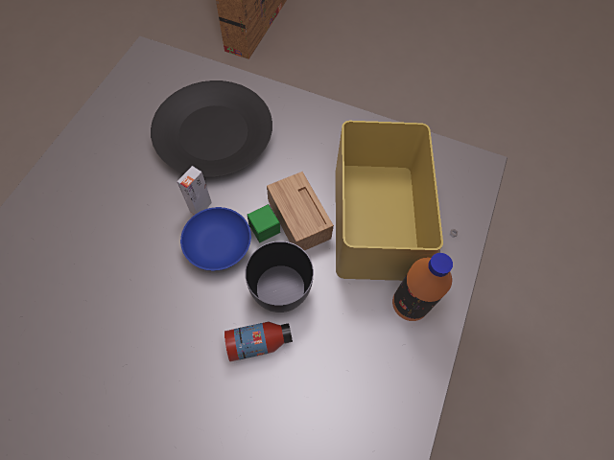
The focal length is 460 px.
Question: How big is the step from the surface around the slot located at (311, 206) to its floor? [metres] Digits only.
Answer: 0.008

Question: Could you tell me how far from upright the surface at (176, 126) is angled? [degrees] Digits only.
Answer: 72

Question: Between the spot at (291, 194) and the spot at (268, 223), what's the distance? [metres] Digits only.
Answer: 0.067

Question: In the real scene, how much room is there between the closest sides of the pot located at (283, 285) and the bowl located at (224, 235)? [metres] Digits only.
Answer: 0.029

